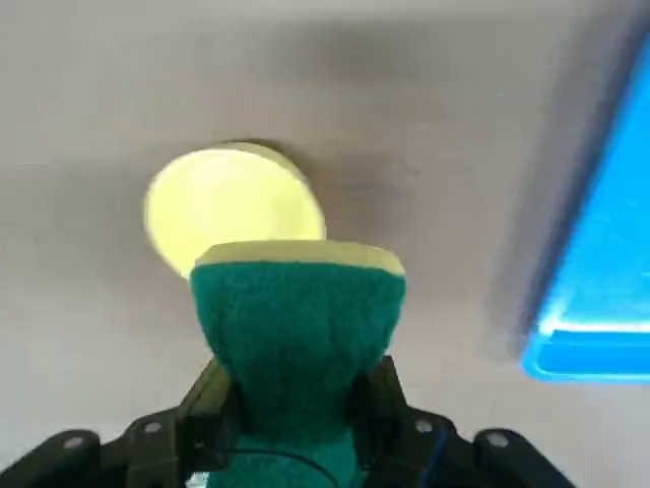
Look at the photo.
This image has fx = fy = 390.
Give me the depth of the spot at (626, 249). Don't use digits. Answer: thirty-two centimetres
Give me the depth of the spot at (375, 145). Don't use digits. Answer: twenty-eight centimetres
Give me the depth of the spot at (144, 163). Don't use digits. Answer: twenty-nine centimetres
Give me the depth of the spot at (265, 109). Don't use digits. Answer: twenty-six centimetres
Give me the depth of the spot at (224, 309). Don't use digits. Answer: eleven centimetres
